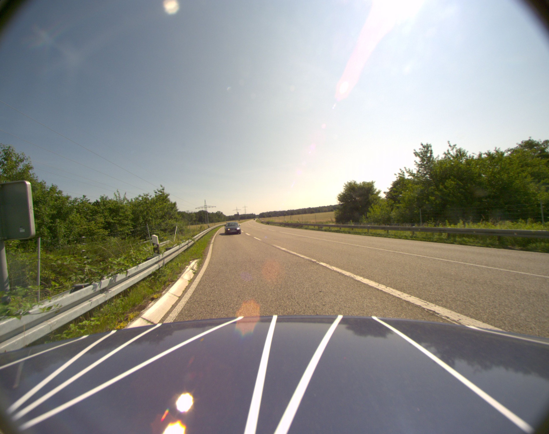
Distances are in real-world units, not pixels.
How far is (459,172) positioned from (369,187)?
12.7 m

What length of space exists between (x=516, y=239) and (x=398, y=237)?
543 centimetres

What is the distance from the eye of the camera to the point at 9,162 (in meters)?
8.10

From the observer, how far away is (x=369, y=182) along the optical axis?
1185 inches

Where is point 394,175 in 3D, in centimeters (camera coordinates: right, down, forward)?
(1432, -524, 2312)

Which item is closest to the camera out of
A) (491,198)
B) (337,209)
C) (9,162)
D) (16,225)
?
(16,225)

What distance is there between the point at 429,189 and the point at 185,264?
21594 mm

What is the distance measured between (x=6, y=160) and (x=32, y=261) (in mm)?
5840

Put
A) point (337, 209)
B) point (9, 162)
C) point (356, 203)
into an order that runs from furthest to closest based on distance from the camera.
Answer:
point (337, 209) > point (356, 203) > point (9, 162)

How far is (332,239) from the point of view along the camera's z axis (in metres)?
15.4

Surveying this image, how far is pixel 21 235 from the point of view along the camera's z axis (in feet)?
8.02

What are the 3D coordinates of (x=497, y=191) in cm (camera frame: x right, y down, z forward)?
(1662, -209, 1447)

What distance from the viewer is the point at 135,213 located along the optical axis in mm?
16835

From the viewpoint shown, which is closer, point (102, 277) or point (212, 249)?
point (102, 277)

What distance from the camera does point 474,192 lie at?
14725mm

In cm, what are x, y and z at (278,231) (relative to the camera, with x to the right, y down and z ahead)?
(41, 169, 2634)

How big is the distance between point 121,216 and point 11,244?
1207cm

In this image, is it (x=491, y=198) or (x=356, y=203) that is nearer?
(x=491, y=198)

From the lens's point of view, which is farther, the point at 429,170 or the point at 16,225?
the point at 429,170

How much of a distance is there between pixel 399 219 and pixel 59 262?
2532 cm

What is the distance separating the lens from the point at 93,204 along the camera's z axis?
39.8 feet

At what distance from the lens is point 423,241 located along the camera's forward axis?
451 inches

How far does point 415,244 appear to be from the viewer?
1112cm
